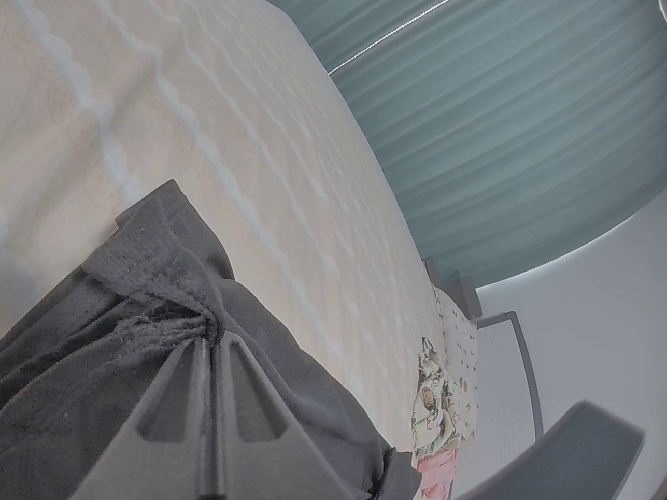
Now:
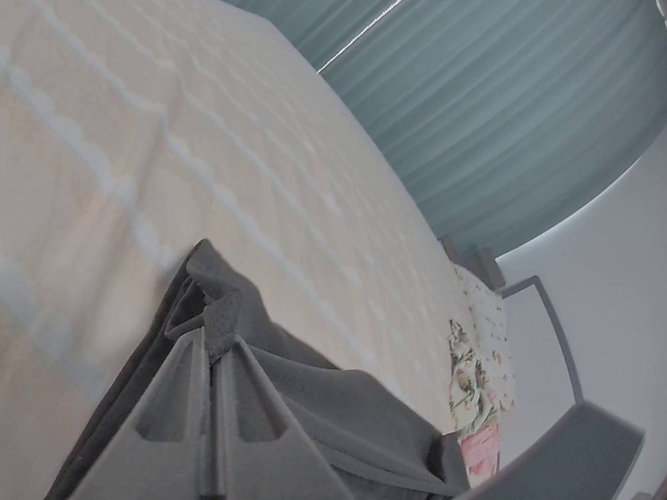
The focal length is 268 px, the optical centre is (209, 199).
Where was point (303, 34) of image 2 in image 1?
[319, 35]
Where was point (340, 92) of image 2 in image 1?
[346, 97]
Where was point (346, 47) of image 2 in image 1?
[361, 55]
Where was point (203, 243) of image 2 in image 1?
[170, 182]
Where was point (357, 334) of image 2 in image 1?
[327, 321]
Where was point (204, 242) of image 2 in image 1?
[172, 182]
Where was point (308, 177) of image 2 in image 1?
[298, 157]
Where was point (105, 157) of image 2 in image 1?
[88, 79]
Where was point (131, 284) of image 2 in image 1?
[86, 199]
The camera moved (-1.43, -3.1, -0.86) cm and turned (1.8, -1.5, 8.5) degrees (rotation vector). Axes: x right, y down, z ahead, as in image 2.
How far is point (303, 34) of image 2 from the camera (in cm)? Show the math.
Match in image 1: (319, 35)
Lens distortion: too large to triangulate
Depth by eye ≈ 123.8 cm
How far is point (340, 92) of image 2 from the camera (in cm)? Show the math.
Match in image 1: (346, 97)
Lens distortion: too large to triangulate
Depth by eye ≈ 131.3 cm
